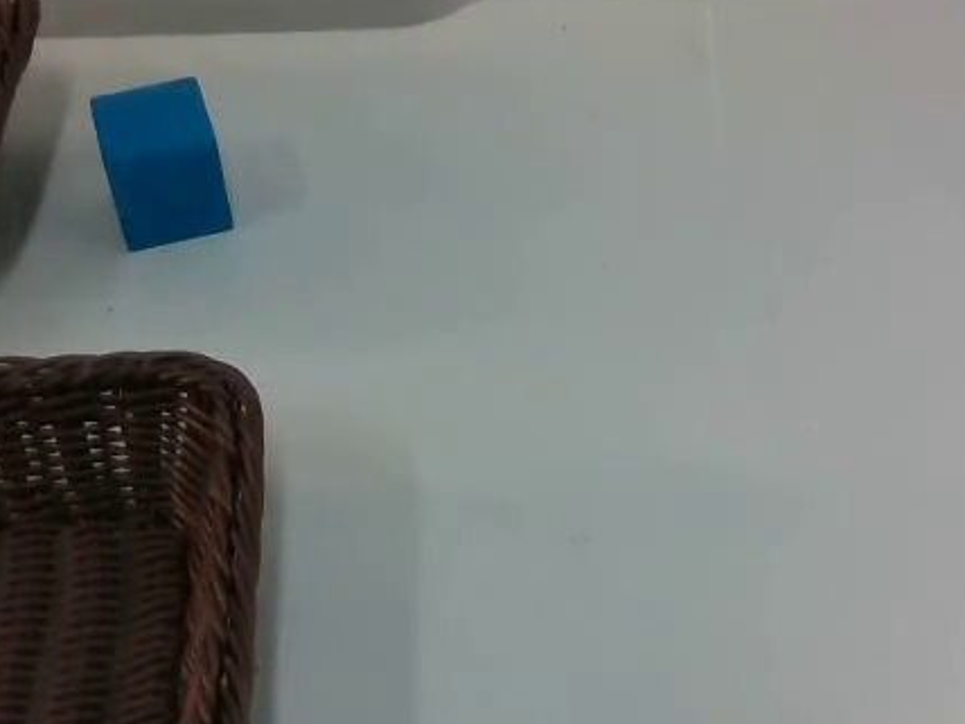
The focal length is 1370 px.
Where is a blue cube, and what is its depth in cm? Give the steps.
Position in the image: (152, 129)
Edge pixels: (145, 86), (179, 240)
Apparent span = √((179 − 145)² + (240 − 86)²) = 158 px
Actual span ≈ 6.7 cm
Depth = focal length × actual span ÷ apparent span = 1370 × 6.7 ÷ 158 = 58.1 cm
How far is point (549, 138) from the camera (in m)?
0.65
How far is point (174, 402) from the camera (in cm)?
47.3
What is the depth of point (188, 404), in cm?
47.0
